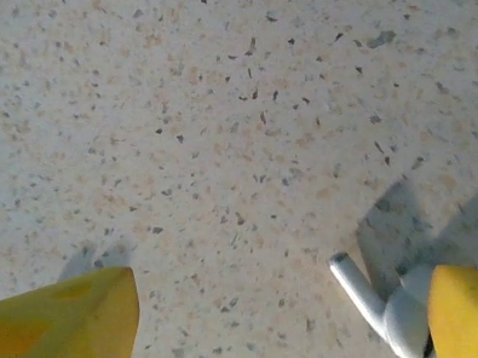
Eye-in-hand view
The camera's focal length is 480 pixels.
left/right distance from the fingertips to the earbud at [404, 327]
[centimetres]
Just about 3.0 cm right.
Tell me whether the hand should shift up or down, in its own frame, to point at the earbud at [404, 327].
Move down.
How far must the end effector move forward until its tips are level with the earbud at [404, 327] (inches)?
Something like 0.5 in.
